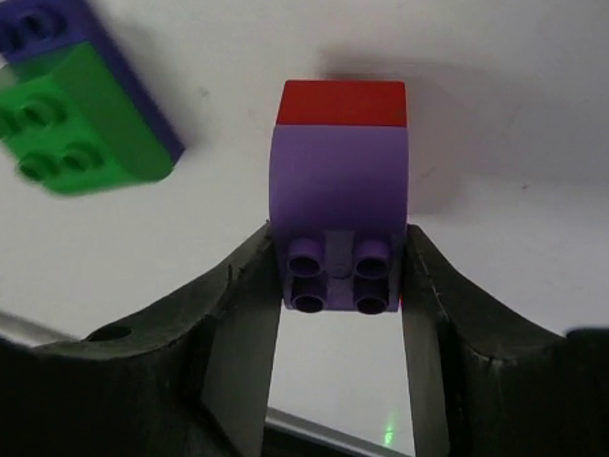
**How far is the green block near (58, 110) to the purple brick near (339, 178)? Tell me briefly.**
Estimated: 3.1 inches.

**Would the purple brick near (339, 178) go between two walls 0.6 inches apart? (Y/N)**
N.

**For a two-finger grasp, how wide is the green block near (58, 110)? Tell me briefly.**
1.4 inches, roughly.

